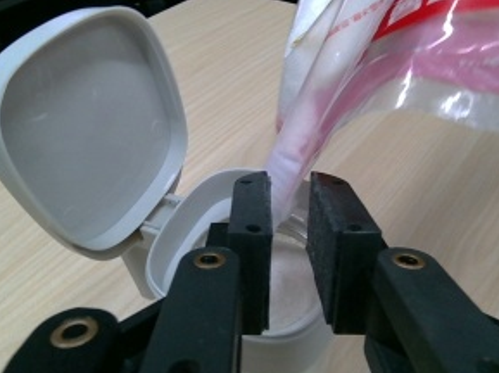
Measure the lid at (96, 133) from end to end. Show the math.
True span ≈ 7.6 cm
Edge pixels: (29, 33), (150, 214)
Span in pixels = √((150 − 29)² + (214 − 33)²) = 218 px
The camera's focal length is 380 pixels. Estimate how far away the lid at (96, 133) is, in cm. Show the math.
Depth = focal length × true span ÷ span in pixels = 380 × 7.6 ÷ 218 = 13.2 cm
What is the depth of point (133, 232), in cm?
15.3
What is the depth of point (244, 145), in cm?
34.5
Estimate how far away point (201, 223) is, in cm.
17.2
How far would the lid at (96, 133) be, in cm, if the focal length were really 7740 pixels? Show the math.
Depth = focal length × true span ÷ span in pixels = 7740 × 7.6 ÷ 218 = 269.8 cm
